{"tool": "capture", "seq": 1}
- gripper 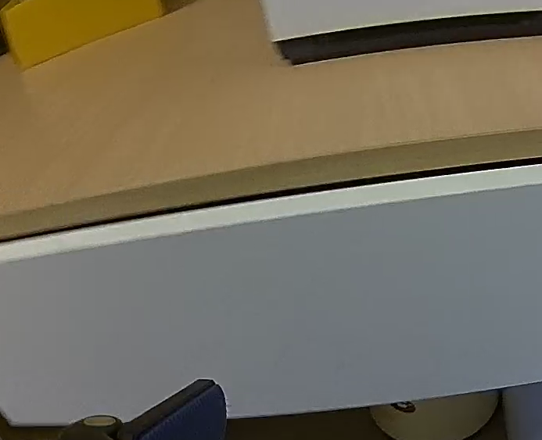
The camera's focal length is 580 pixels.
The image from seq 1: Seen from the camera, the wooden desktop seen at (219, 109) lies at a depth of 36.1 cm.
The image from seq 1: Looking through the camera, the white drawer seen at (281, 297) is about 32.9 cm away.
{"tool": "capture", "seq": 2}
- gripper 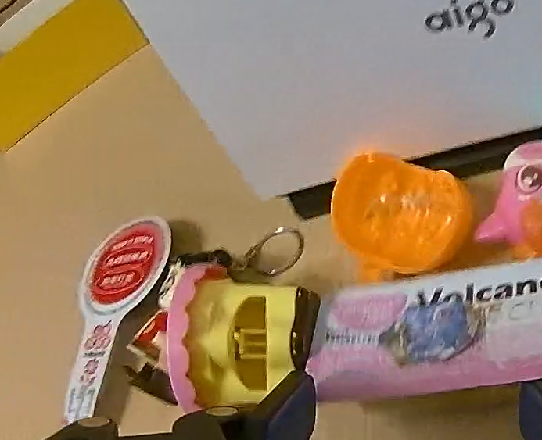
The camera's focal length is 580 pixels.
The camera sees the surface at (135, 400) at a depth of 22.8 cm.
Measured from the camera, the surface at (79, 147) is 41.5 cm away.
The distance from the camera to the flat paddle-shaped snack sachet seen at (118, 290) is 25.1 cm.
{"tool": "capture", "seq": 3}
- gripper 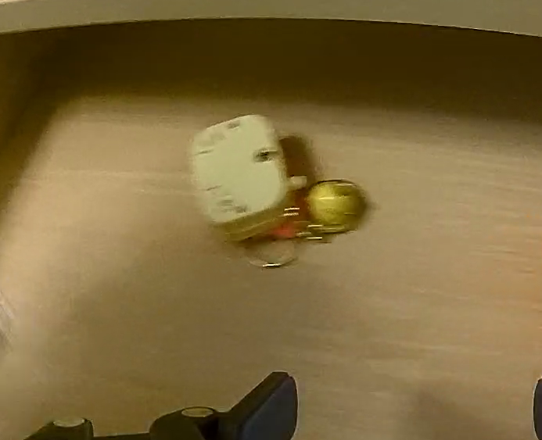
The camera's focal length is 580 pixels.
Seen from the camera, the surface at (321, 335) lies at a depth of 22.8 cm.
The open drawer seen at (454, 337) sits 21.3 cm from the camera.
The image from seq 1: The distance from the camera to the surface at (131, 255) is 31.9 cm.
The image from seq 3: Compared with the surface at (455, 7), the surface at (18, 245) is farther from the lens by 14.2 cm.
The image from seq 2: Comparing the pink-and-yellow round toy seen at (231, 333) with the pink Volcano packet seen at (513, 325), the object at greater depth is the pink-and-yellow round toy.
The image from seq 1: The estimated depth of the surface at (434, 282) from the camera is 31.1 cm.
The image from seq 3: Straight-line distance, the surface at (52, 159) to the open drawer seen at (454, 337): 23.8 cm.
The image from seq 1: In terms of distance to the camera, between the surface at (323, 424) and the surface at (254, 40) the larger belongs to the surface at (323, 424).
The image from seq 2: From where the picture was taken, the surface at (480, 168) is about 21.3 cm away.
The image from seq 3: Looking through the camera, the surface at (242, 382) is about 22.6 cm away.
